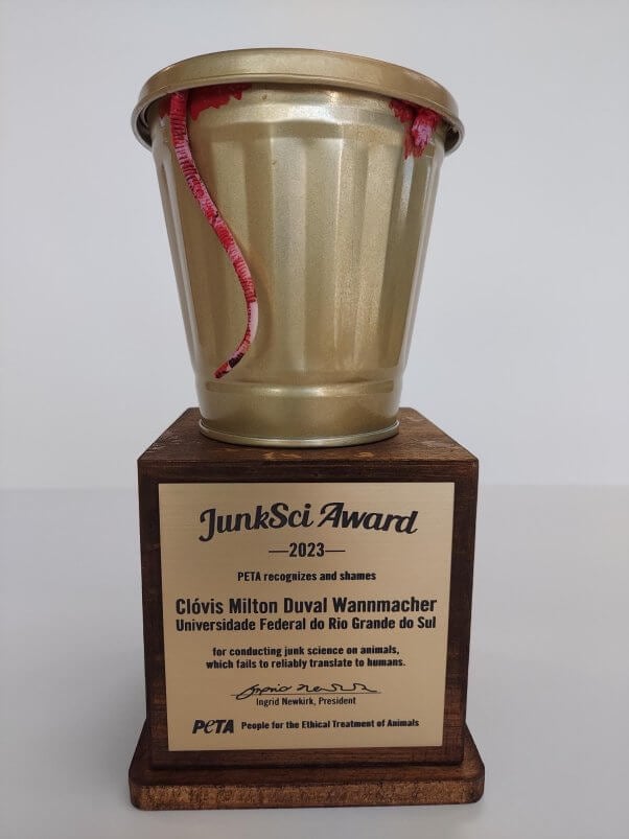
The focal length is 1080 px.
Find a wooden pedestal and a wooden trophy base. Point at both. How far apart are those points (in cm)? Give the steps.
Wooden pedestal: at (311, 763), depth ~ 40.1 cm
Wooden trophy base: at (305, 622), depth ~ 39.5 cm
Gap in the image plane ~ 5.4 cm
Depth gap = 40.1 - 39.5 = 0.6 cm
Straight-line distance = sqrt(gap in the image plane**2 + depth gap**2) = sqrt(5.4**2 + 0.6**2) = 5.4 cm
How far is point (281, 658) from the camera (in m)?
0.40
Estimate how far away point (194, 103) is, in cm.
37.9
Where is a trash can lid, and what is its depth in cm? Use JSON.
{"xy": [301, 73], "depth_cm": 36.2}
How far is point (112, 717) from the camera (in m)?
0.46
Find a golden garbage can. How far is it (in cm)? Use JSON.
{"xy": [296, 234], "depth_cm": 38.1}
